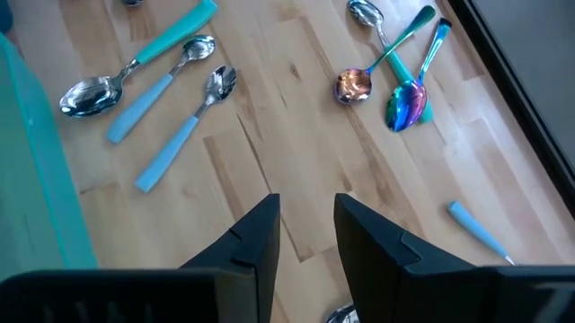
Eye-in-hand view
the teal-green handle located at (190, 22) vertical displacement from gripper boresight, wrist camera (mm) ... 85 up
the pale blue handle located at (130, 116) offset left or right of the fingertips (mm) ... 164 left
measured fingertip distance to the iridescent spoon located at (408, 100) (mm) ... 294
the teal-green handle located at (190, 22) lateral offset relative to the gripper (mm) ... 117 left
forward end effector travel left to the pale blue handle located at (130, 116) (mm) ... 187
the teal-green handle located at (190, 22) forward separation from the fingertips along the tool axis (mm) ... 259
